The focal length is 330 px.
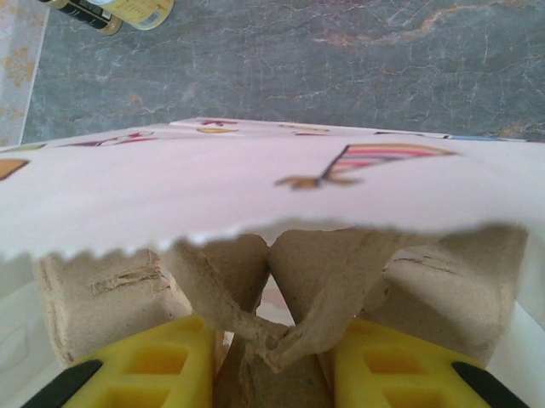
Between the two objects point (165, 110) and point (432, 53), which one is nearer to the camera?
point (432, 53)

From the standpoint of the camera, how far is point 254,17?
33.1 cm

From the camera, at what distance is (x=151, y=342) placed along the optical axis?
7.2 centimetres

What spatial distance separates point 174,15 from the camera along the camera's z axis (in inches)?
14.24

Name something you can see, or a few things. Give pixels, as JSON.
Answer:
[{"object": "brown cup carrier", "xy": [281, 281]}]

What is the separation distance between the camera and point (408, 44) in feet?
0.93

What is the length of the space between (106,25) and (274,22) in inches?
7.89

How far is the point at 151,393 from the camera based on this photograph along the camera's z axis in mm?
58

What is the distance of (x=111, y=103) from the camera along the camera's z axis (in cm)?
39.9

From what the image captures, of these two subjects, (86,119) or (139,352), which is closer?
(139,352)

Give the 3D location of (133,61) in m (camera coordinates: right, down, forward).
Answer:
(-0.166, -0.163, 0.384)

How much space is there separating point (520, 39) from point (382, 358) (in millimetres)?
297

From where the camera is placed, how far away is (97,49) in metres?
0.40

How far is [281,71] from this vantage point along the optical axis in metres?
0.32

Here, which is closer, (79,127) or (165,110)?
(165,110)

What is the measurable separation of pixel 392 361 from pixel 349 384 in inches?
0.63

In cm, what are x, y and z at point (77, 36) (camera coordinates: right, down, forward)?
(-24.7, -20.5, 41.1)

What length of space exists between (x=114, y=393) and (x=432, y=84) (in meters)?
0.30
